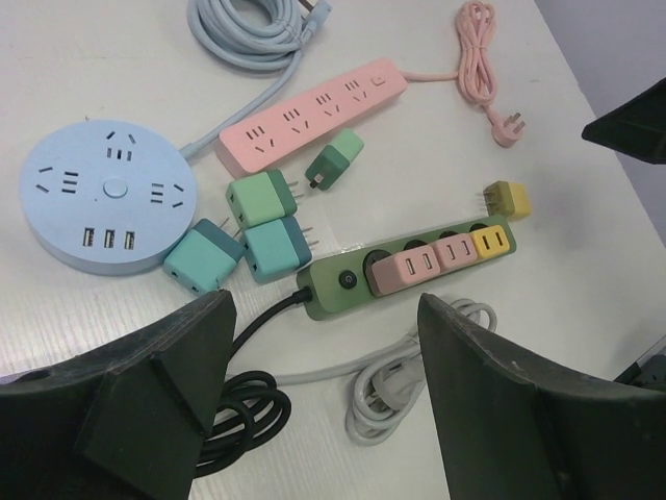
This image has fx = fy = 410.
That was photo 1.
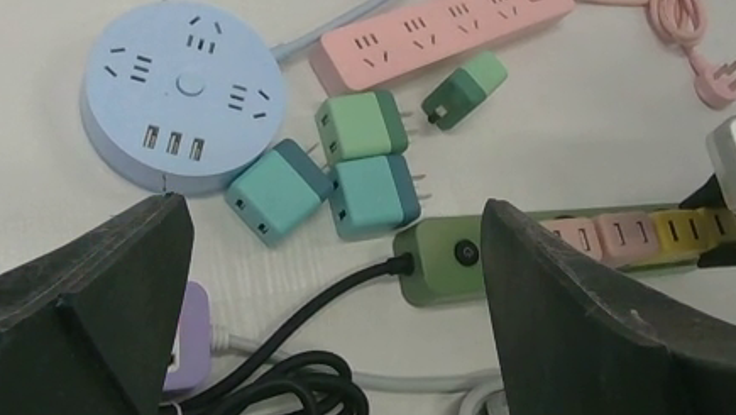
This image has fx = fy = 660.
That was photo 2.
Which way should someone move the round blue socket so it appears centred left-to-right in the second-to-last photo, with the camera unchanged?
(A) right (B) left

A

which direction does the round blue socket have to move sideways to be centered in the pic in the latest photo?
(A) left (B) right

B

